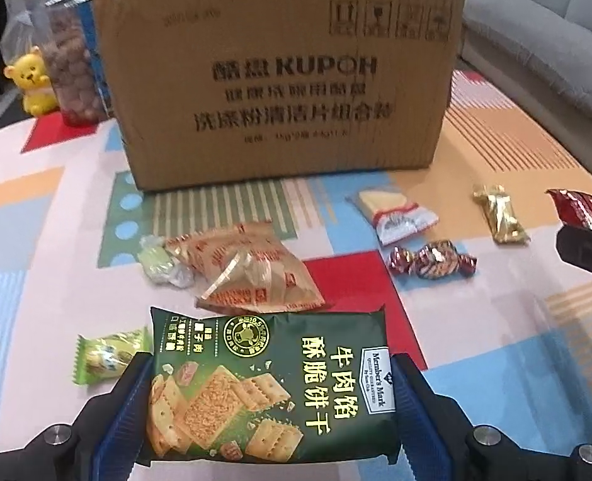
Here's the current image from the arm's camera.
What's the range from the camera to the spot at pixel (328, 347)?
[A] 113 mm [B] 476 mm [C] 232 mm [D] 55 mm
[A] 113 mm
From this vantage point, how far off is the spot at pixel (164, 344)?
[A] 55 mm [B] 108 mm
[B] 108 mm
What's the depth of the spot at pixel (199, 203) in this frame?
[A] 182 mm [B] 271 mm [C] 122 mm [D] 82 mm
[B] 271 mm
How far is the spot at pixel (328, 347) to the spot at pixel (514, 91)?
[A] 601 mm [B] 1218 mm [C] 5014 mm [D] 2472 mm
[B] 1218 mm
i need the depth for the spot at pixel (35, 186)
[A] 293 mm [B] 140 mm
[A] 293 mm
